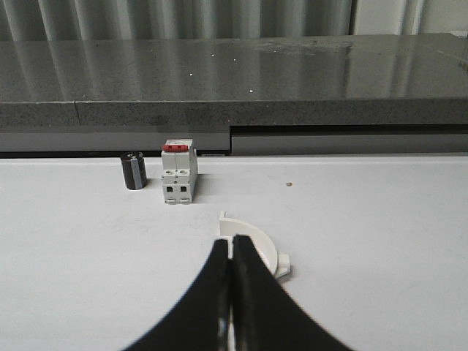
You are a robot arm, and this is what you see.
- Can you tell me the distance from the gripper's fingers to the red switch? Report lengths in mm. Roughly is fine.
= 340
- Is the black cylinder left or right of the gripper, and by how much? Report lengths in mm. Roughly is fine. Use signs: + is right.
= -136
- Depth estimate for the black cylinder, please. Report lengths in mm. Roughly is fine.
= 483
